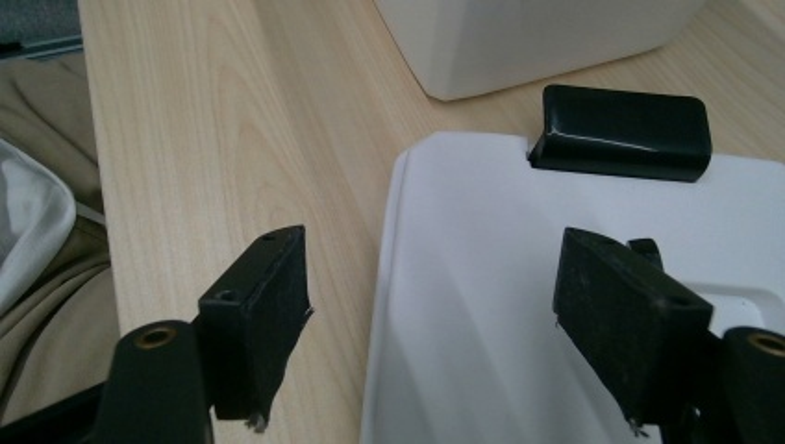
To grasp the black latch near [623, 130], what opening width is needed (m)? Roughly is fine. approx. 0.03 m
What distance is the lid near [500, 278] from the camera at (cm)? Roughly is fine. approx. 15 cm
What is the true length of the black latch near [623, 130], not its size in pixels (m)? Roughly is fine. approx. 0.07 m
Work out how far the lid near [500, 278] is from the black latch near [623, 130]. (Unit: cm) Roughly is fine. approx. 8 cm
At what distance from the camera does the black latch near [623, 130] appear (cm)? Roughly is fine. approx. 16 cm
